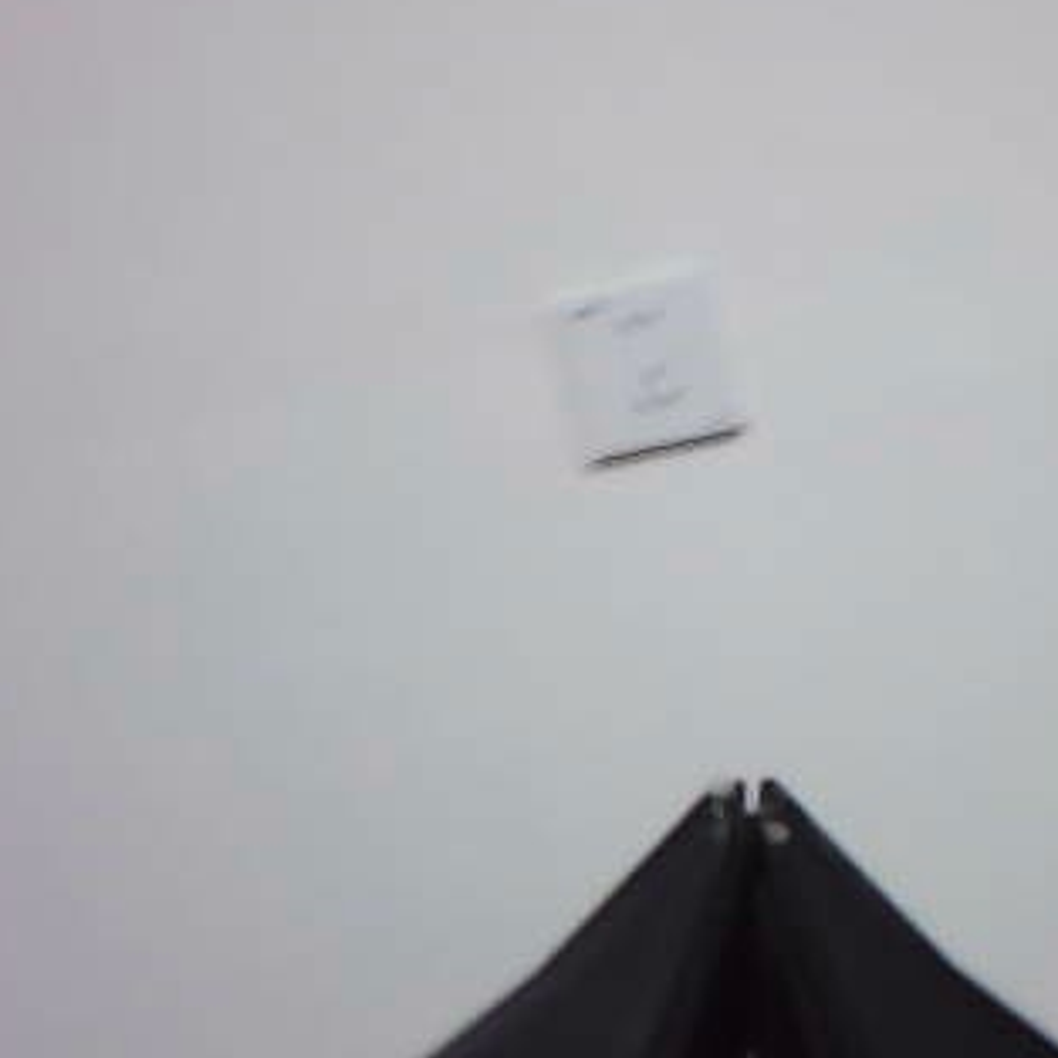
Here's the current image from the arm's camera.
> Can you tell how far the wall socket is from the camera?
approximately 85.8 centimetres
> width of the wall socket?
approximately 9.8 centimetres
